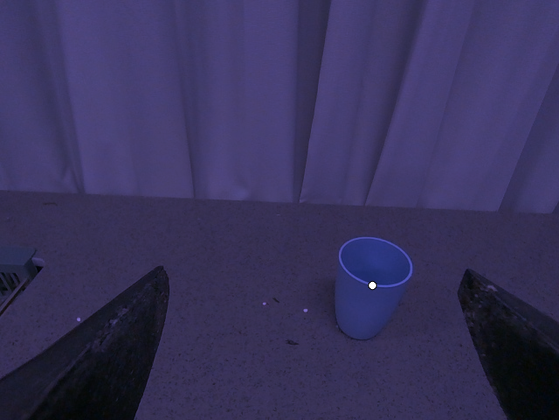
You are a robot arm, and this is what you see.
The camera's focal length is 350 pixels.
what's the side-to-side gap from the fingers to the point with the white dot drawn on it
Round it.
right by 8 cm
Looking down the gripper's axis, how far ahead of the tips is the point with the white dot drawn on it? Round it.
18 cm
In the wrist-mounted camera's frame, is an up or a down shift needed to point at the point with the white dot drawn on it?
down
